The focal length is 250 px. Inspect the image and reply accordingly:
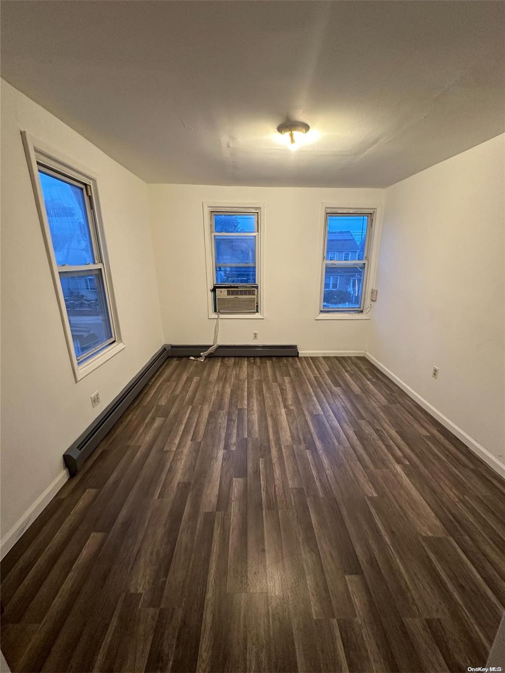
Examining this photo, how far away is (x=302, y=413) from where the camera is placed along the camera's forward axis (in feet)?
8.30

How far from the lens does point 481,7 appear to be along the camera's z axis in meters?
0.93

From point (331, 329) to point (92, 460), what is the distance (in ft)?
11.1

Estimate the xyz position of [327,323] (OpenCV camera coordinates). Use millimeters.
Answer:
(1176, -203, 3914)

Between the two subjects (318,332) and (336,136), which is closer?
(336,136)

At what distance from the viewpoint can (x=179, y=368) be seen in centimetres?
359

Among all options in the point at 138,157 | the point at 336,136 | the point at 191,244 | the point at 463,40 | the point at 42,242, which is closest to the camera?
the point at 463,40

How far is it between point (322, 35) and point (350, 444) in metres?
2.49

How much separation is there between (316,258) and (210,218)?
5.34ft

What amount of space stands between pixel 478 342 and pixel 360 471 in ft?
4.61

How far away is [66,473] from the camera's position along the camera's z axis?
1.77m

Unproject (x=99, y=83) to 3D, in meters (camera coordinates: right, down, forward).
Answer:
(-0.83, -1.37, 1.34)

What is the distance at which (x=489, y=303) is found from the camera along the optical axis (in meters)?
1.92

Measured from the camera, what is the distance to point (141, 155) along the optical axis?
235cm

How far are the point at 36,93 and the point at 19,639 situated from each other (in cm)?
269

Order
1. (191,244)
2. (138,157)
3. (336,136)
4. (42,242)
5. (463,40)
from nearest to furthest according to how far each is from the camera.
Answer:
(463,40) → (42,242) → (336,136) → (138,157) → (191,244)

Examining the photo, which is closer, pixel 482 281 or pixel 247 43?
pixel 247 43

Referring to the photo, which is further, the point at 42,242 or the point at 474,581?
the point at 42,242

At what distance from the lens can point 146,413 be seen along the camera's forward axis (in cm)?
255

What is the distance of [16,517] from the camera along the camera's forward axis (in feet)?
4.54

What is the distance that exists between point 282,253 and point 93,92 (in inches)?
102

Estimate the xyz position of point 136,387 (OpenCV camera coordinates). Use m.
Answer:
(-1.31, 0.57, 2.82)

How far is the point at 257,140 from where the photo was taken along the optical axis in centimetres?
199
